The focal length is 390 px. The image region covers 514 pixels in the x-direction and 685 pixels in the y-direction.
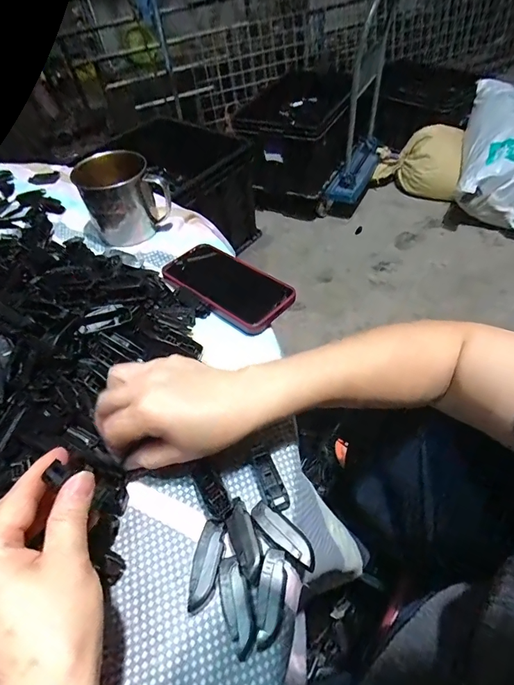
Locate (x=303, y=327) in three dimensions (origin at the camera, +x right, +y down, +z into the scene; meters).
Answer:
(0.177, -0.056, 1.466)

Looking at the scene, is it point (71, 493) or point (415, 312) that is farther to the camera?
point (415, 312)

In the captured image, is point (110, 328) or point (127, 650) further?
point (110, 328)

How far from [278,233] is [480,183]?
0.886m

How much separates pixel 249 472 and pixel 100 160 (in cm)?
44.2

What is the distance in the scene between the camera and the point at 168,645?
0.250m

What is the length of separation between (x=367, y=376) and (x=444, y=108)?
7.987 ft

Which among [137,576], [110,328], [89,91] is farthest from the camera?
[89,91]

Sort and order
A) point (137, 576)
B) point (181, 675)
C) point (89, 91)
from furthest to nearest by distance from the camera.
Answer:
point (89, 91), point (137, 576), point (181, 675)

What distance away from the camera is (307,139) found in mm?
1555

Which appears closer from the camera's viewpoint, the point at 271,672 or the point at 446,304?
the point at 271,672

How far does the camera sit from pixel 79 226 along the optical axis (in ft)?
1.884

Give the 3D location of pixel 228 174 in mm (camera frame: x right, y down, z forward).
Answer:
(-83, -494, 1138)

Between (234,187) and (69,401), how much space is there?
1003 millimetres

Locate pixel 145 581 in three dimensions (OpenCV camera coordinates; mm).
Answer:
(-78, 168, 273)

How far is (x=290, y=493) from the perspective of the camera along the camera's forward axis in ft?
1.000

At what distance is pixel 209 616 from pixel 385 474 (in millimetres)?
249

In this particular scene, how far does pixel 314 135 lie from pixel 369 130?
33.15 inches

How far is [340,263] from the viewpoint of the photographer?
5.423 feet

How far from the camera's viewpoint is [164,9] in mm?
2236

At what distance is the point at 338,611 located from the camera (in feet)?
2.330

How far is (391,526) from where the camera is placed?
0.443 metres

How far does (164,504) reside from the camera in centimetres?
30.5
